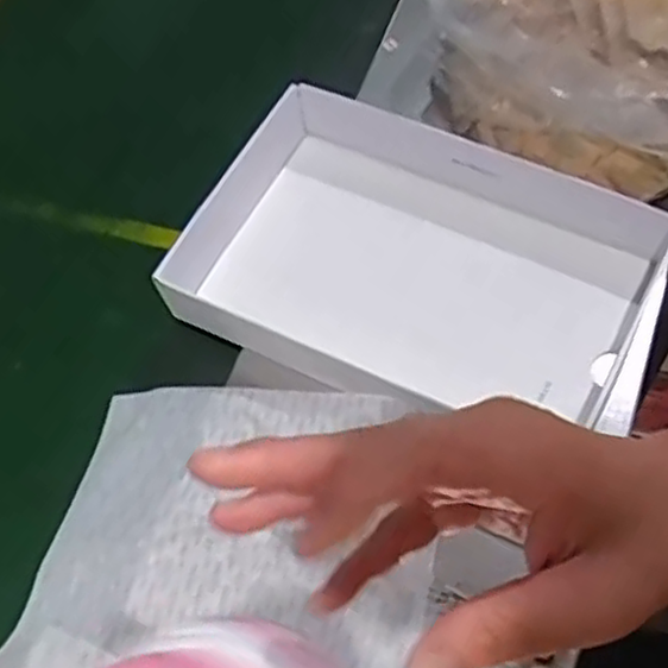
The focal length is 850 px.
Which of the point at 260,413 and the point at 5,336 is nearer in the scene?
the point at 260,413

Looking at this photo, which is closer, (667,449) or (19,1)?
(667,449)

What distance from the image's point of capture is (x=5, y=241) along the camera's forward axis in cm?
70.1

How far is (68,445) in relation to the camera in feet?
1.976

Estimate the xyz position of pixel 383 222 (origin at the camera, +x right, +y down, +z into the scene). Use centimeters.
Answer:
(3.8, -8.2, 64.4)

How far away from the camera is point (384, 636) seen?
1.576 ft

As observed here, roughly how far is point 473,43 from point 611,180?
13.5 cm

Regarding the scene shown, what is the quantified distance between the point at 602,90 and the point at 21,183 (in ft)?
1.671

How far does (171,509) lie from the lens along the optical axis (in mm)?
539

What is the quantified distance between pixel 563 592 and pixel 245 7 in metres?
0.740

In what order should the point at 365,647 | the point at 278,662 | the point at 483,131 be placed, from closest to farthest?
1. the point at 278,662
2. the point at 365,647
3. the point at 483,131

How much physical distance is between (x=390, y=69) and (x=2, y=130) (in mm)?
343

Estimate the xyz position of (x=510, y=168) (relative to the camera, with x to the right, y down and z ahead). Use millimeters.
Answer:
(124, -114, 599)

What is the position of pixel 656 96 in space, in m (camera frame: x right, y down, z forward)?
(0.206, -0.150, 0.547)

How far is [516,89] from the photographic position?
594mm

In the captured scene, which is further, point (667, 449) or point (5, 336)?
point (5, 336)

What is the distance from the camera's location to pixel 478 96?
62.6cm

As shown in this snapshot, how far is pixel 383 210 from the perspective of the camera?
64.4 centimetres

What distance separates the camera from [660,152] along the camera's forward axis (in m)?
0.567

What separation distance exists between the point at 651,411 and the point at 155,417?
0.518 metres

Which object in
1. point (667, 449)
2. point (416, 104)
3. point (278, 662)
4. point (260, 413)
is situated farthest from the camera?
point (416, 104)

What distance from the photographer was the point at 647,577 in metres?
0.232
